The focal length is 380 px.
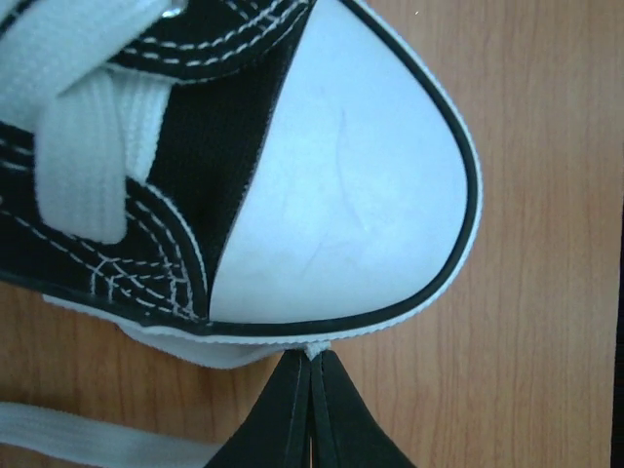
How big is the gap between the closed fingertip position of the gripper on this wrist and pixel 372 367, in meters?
0.034

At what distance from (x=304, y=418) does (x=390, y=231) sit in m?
0.037

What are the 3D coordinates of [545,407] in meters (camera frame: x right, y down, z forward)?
(0.090, 0.065, 0.143)

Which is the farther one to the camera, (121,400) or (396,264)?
(121,400)

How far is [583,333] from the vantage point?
145mm

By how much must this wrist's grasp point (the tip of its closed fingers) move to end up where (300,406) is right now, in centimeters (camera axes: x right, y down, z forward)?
(-0.2, -0.5, -2.9)

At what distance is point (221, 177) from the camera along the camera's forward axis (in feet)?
0.208

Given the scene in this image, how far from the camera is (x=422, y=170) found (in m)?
0.076

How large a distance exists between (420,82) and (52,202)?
0.071 metres

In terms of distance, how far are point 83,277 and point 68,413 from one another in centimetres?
5.9

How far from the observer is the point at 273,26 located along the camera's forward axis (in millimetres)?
65

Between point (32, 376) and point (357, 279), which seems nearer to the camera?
point (357, 279)

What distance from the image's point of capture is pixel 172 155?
0.061m

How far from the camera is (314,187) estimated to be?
0.226 ft

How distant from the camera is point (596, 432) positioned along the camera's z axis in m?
0.150

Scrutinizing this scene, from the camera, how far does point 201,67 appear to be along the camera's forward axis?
6.0 cm

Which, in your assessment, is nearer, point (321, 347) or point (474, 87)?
point (321, 347)

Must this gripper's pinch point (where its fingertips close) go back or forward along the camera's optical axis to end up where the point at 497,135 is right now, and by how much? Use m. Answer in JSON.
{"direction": "forward", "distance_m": 0.034}

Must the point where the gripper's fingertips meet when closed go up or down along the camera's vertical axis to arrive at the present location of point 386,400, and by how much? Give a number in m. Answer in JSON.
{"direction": "down", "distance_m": 0.019}

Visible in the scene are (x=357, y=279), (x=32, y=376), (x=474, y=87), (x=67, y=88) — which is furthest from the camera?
(x=474, y=87)

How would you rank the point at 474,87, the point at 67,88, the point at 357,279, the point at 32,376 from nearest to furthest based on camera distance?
the point at 67,88 < the point at 357,279 < the point at 32,376 < the point at 474,87

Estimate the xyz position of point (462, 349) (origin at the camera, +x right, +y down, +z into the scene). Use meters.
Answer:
(0.053, 0.039, 0.131)

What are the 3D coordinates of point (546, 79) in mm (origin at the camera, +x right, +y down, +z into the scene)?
(84, -55, 133)

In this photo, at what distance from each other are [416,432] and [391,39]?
4.72 inches

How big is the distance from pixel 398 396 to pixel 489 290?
0.048 metres

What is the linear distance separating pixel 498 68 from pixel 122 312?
0.440 ft

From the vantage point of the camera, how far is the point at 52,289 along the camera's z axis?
0.064m
